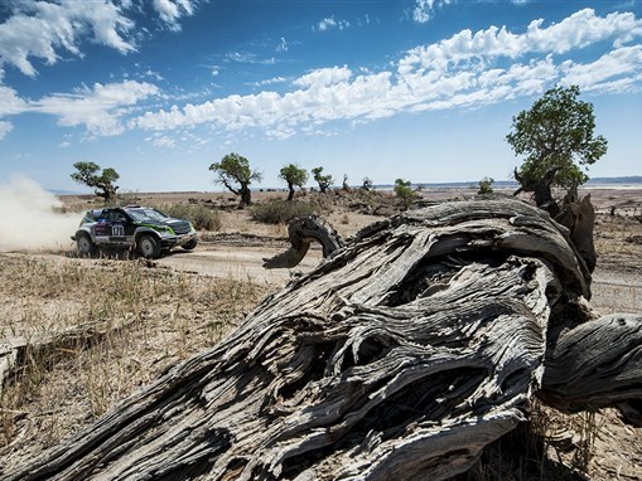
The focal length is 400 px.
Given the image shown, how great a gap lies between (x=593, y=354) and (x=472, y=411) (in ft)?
4.67

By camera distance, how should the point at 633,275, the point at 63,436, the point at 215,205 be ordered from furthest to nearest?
the point at 215,205 → the point at 633,275 → the point at 63,436

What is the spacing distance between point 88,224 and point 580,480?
16.8 metres

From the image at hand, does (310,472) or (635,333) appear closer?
(310,472)

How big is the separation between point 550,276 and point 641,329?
72cm

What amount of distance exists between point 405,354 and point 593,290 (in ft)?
27.6

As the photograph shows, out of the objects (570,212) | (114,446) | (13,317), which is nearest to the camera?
(114,446)

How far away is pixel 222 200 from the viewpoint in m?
53.7

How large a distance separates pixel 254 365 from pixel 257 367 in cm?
4

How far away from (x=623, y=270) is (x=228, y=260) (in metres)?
11.3

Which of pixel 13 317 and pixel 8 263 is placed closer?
pixel 13 317

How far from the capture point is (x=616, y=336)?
3.17 meters

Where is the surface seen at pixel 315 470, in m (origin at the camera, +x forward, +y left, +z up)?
(2.26, 0.03, -1.31)

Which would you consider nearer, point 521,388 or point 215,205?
point 521,388

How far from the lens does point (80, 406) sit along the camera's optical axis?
13.4 feet

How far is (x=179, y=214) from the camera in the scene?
23927mm

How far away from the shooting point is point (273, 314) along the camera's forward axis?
3.31m

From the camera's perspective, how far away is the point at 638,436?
3.78 metres

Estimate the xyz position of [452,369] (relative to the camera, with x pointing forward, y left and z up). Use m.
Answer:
(2.73, -0.89, -0.88)

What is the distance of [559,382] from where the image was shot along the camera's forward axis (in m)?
3.32

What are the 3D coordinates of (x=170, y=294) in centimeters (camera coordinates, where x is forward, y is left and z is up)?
(776, 297, -106)

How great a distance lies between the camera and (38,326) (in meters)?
5.95

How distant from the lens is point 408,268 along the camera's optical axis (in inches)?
135
